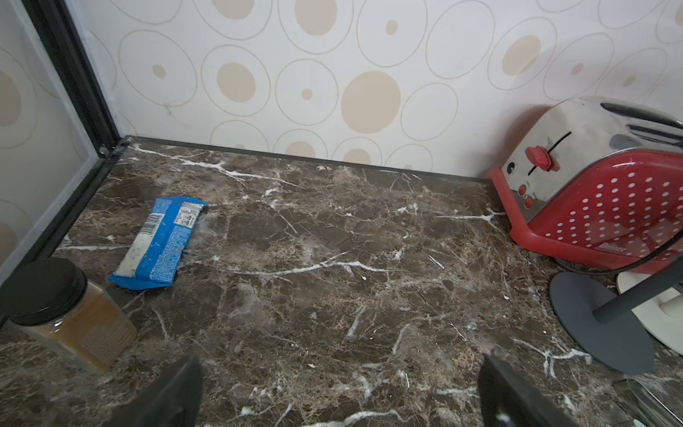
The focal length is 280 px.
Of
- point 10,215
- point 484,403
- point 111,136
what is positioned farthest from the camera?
point 111,136

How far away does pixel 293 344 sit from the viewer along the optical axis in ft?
0.970

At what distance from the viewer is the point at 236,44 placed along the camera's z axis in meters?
0.404

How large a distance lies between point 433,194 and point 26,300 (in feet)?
1.668

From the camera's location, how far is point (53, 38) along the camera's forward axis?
35.2 cm

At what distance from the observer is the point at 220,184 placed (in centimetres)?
42.4

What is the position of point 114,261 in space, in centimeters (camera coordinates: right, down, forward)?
(-25.9, 5.1, 31.6)

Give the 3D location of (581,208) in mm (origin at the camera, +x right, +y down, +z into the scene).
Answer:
(334, -7, 388)

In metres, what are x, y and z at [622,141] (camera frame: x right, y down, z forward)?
(0.357, -0.086, 0.355)

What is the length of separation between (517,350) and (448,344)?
0.093 metres

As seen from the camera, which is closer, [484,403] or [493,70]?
[484,403]

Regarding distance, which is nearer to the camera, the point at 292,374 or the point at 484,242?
the point at 292,374

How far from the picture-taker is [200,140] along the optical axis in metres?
0.499

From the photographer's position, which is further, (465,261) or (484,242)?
(484,242)

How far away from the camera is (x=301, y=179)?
465 mm

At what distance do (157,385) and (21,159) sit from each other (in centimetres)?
44.8

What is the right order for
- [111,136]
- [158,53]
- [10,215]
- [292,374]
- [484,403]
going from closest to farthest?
1. [484,403]
2. [292,374]
3. [10,215]
4. [158,53]
5. [111,136]

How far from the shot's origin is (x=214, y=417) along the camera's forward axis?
0.800 ft

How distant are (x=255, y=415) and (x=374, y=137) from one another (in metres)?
0.438

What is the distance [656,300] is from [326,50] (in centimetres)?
63.5

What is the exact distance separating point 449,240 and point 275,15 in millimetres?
400

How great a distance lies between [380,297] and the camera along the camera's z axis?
0.354 metres

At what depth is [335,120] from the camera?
500 mm
